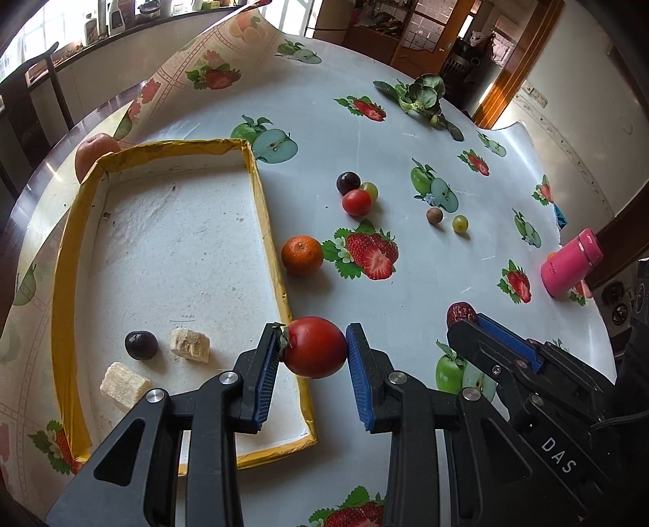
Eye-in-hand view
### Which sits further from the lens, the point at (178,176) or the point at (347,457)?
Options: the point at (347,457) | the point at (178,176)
the point at (178,176)

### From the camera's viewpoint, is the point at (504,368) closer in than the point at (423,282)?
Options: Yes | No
Yes

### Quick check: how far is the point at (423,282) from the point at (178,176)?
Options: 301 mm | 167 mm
301 mm

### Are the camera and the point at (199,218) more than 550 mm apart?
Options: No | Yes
No

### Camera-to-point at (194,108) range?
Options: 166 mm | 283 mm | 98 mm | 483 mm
283 mm

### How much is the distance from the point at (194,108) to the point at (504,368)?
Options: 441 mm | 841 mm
441 mm

